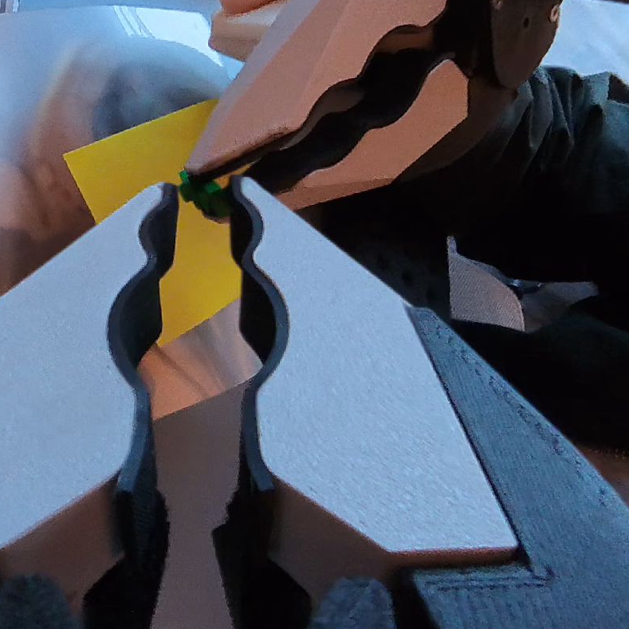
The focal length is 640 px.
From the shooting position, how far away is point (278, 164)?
0.164m

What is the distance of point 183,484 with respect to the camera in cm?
27.3

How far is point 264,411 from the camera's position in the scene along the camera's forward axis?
0.080 metres

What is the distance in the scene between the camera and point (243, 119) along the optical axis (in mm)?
148

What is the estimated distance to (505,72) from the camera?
0.217 metres

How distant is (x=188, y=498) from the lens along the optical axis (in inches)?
10.75

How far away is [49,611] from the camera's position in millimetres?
58

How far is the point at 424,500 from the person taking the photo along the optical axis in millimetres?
74

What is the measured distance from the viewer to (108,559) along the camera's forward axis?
0.076m
